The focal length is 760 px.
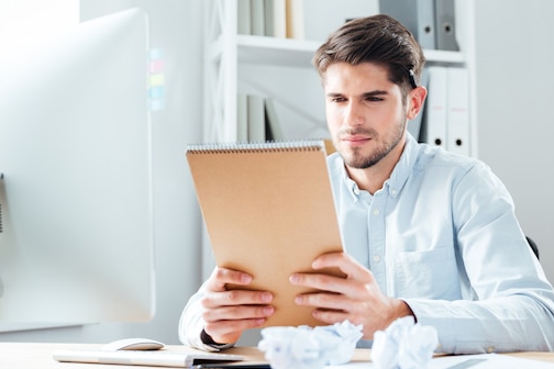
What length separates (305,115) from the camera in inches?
105

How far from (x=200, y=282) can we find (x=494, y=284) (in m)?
1.31

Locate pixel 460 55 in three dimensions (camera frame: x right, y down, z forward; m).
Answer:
(0.62, -0.44, 2.54)

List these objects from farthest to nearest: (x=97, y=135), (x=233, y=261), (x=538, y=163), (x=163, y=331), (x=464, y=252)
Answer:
(x=538, y=163)
(x=163, y=331)
(x=464, y=252)
(x=233, y=261)
(x=97, y=135)

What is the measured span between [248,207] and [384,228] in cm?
72

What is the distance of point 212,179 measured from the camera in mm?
1042

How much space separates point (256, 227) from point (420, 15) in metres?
1.66

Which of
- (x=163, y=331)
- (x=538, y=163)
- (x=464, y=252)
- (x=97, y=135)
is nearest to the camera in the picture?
(x=97, y=135)

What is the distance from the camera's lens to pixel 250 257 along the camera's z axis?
1076 mm

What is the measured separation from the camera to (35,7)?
2339 mm

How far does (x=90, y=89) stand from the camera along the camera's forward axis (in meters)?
0.94

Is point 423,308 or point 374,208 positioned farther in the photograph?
point 374,208

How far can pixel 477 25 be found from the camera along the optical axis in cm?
299

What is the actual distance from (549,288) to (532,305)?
0.10m

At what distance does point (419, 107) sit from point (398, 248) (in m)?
0.43

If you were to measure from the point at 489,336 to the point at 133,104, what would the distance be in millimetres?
672

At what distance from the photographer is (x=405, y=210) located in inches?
66.4

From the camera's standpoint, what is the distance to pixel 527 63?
3.04 meters

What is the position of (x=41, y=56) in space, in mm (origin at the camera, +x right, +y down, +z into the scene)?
(-312, -169, 1005)

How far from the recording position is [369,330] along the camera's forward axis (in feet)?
3.76

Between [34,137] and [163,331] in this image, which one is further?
[163,331]

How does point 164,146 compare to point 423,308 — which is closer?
point 423,308

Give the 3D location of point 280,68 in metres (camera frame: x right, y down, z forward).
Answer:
(0.01, -0.41, 2.67)
